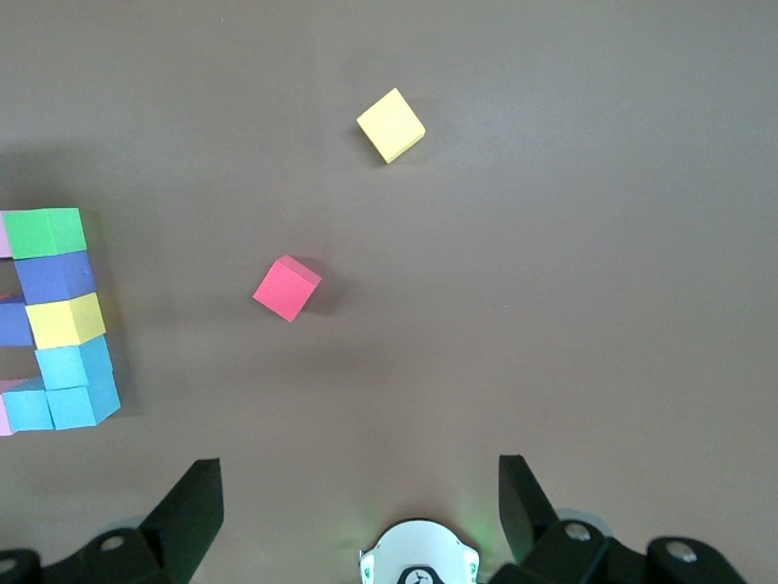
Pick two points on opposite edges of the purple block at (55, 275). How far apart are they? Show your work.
True span ≈ 5.9 cm
Edges: (52, 256), (59, 300)
Span in pixels = sqrt((59 - 52)^2 + (300 - 256)^2) = 45 px
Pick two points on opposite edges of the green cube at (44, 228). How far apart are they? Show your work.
True span ≈ 5.9 cm
Edges: (42, 209), (47, 255)
Span in pixels = sqrt((47 - 42)^2 + (255 - 209)^2) = 46 px
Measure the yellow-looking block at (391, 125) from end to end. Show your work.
True span ≈ 6.5 cm
Edges: (375, 104), (408, 147)
Span in pixels = sqrt((408 - 375)^2 + (147 - 104)^2) = 54 px
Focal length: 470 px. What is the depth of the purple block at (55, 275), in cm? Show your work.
Depth = focal length * true span / span in pixels = 470 * 5.9 / 45 = 61.6 cm
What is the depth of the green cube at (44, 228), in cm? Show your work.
Depth = focal length * true span / span in pixels = 470 * 5.9 / 46 = 60.3 cm
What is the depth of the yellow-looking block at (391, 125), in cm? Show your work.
Depth = focal length * true span / span in pixels = 470 * 6.5 / 54 = 56.6 cm
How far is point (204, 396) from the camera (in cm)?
70.7
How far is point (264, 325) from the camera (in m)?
0.683
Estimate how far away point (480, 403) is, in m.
0.701
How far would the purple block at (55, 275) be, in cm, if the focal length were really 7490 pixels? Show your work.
Depth = focal length * true span / span in pixels = 7490 * 5.9 / 45 = 982.0 cm
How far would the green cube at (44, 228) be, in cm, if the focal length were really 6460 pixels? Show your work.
Depth = focal length * true span / span in pixels = 6460 * 5.9 / 46 = 828.6 cm
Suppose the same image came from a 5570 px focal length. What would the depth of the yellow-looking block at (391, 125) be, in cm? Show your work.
Depth = focal length * true span / span in pixels = 5570 * 6.5 / 54 = 670.5 cm
